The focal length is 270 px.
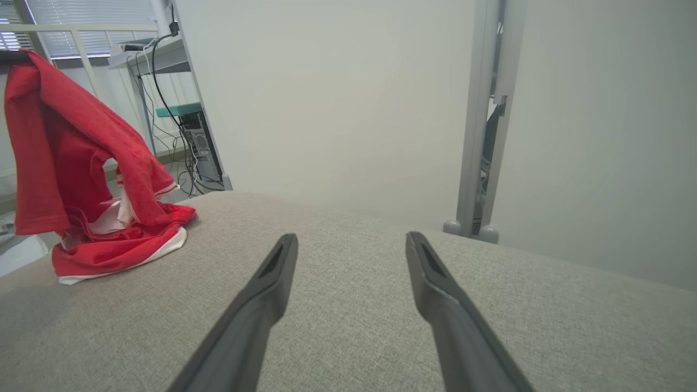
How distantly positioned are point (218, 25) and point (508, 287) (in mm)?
967

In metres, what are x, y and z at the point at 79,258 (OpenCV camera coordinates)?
(-0.291, 0.045, 0.280)

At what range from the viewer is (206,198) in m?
0.519

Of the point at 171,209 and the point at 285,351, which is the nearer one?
the point at 285,351

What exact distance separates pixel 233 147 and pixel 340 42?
1.941ft

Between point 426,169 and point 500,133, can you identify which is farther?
point 426,169

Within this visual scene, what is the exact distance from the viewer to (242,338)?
0.065 m

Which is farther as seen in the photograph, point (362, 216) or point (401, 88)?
point (401, 88)

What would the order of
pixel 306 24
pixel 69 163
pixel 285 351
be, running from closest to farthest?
pixel 285 351 < pixel 69 163 < pixel 306 24

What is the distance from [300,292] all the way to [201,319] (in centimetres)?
8.4

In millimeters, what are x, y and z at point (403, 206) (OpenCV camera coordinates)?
(137, -27, 662)

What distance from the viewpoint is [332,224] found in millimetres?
373

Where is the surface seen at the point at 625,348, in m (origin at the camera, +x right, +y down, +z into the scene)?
(0.188, 0.089, 0.172)

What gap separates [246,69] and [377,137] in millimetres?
463

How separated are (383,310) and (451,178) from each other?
42.5cm

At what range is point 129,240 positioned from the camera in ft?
1.017

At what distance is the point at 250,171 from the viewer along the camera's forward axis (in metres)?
0.993

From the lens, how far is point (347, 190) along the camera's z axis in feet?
2.455

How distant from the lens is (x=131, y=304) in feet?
0.816

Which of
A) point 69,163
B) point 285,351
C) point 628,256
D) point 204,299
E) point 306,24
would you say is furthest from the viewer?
point 306,24

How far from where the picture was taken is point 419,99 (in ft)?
1.745

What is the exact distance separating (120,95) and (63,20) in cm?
51.9

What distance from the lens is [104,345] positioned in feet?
0.685
